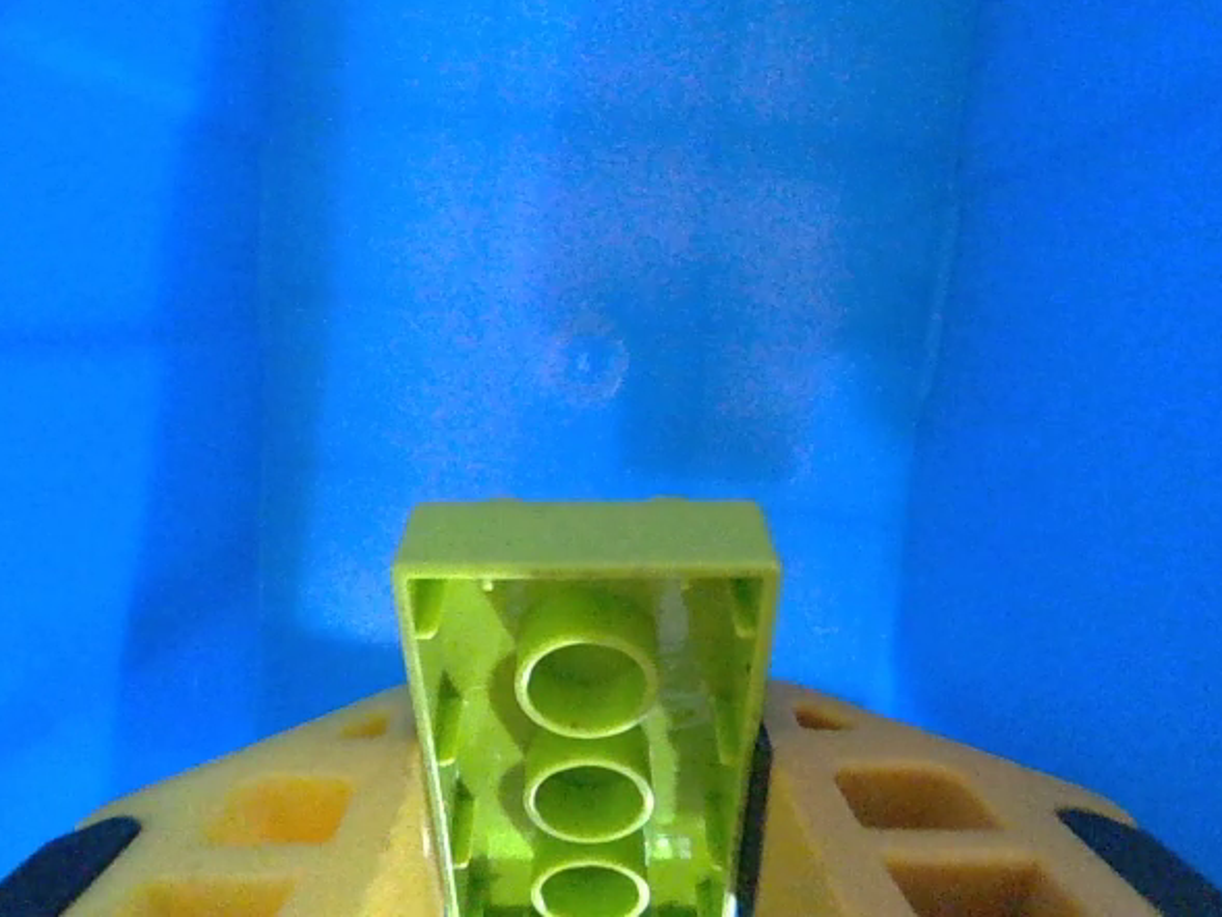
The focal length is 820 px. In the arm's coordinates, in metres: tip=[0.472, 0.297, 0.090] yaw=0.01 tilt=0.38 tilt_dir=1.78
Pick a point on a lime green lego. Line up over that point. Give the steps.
Lime green lego: pixel (586, 637)
Spot straight below the gripper: (592, 729)
Gap right in the image ≈ 0.002 m
Gap up in the image ≈ 0.018 m
Image right, in the arm's axes = (cos(yaw), sin(yaw)) = (cos(0.01), sin(0.01)) = (1.000, 0.010)
Image up, in the arm's axes = (-sin(yaw), cos(yaw)) = (-0.010, 1.000)
Move = gap right × image right + gap up × image up = 0.002 × (1.000, 0.010) + 0.018 × (-0.010, 1.000) = (0.002, 0.018) m
Goal = tip + move = (0.472, 0.297) + (0.002, 0.018) = (0.474, 0.315) m
Distance to move = √(0.002² + 0.018²) = 0.018 m
Lined up to begin with (within 0.02 m)? 0.018 < 0.02, so yes
